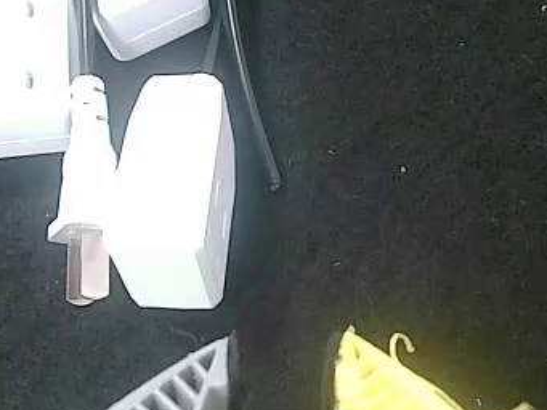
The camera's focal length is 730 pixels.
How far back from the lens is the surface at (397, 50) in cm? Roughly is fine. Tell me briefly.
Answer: Estimated at 21 centimetres.
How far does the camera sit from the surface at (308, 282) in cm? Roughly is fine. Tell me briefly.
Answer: Somewhere near 18 centimetres.
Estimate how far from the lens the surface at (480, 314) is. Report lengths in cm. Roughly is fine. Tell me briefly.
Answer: Its depth is about 17 centimetres.
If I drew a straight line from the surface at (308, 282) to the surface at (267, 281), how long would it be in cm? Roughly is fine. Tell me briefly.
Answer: Approximately 1 centimetre.
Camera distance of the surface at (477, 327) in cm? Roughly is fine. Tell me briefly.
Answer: 17 centimetres from the camera.
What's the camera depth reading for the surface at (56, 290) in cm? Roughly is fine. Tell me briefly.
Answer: The camera is 18 centimetres from the surface at (56, 290).
